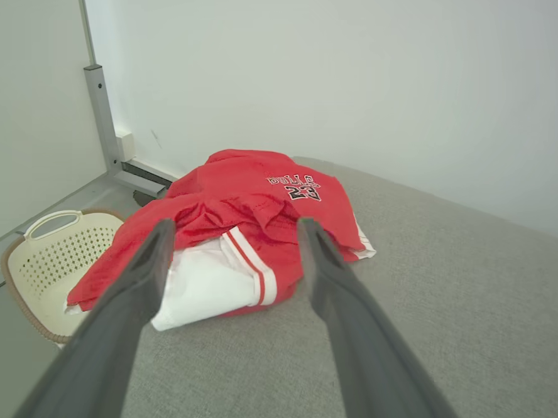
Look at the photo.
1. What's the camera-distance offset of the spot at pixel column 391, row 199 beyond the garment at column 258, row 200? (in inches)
around 6.8 inches
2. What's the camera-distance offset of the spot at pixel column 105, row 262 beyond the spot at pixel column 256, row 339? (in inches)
around 2.4 inches
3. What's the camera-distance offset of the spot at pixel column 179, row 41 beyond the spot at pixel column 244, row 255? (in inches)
around 16.8 inches
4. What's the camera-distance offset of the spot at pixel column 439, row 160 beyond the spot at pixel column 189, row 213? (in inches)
around 12.3 inches
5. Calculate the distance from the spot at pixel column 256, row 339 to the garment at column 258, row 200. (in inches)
around 4.8 inches
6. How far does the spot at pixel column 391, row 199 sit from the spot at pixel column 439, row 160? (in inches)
around 9.1 inches
